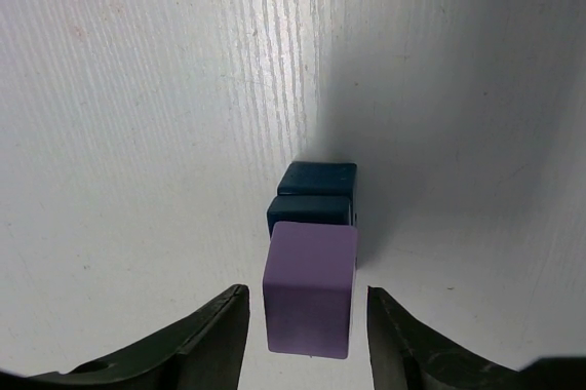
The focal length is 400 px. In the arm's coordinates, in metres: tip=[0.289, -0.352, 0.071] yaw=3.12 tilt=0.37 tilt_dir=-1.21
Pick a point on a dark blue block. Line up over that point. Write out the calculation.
Dark blue block: at (306, 179)
Spot straight below the gripper: (306, 295)
Gap right in the picture ≈ -0.006 m
Gap up in the picture ≈ 0.031 m
Picture right, in the arm's axes = (cos(yaw), sin(yaw)) = (cos(3.12), sin(3.12)) = (-1.000, 0.022)
Picture up, in the arm's axes = (-sin(yaw), cos(yaw)) = (-0.022, -1.000)
Move = gap right × picture right + gap up × picture up = -0.006 × (-1.000, 0.022) + 0.031 × (-0.022, -1.000) = (0.005, -0.031) m
New position = tip + move = (0.289, -0.352) + (0.005, -0.031) = (0.294, -0.383) m
Length of the move = √(0.005² + (-0.031)²) = 0.031 m
Lined up already (within 0.02 m)? 0.031 ≥ 0.02, so no
